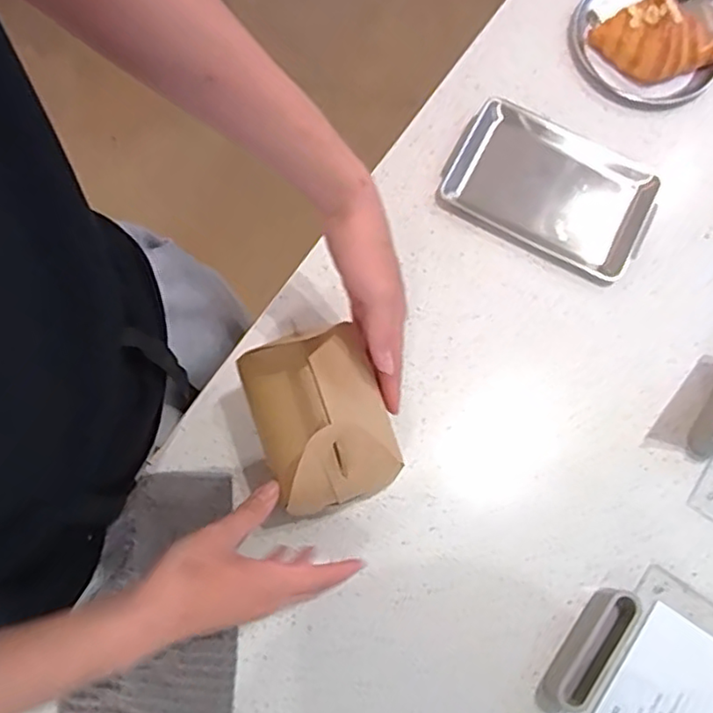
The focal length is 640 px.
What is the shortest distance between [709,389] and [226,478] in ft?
1.558

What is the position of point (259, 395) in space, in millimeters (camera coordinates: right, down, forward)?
(-79, 33, 521)

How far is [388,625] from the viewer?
0.557 m

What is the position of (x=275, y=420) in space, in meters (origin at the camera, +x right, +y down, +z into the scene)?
(-0.065, 0.052, 0.509)

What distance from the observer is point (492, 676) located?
54.7 centimetres

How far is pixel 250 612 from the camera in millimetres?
452

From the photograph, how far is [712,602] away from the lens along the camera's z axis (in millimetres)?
564

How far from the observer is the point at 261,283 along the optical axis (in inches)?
46.16

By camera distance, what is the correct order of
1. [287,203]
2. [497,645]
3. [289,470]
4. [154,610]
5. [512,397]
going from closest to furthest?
[154,610], [289,470], [497,645], [512,397], [287,203]

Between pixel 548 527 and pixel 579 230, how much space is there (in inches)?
11.85

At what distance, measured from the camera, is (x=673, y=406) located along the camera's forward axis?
618mm

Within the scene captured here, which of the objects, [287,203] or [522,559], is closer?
[522,559]

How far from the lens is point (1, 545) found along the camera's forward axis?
15.87 inches

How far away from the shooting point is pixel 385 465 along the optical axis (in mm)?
495

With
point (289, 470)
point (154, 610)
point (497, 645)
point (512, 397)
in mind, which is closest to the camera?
point (154, 610)

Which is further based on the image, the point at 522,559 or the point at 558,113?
the point at 558,113

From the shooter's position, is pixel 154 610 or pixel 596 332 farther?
pixel 596 332

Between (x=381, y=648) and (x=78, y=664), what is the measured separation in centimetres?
26.3

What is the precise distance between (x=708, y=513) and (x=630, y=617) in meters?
0.136

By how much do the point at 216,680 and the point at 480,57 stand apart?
2.252 ft

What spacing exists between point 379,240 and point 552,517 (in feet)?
1.029

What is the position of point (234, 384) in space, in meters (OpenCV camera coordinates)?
(-0.117, 0.029, 0.622)

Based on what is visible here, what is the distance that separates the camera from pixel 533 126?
704mm
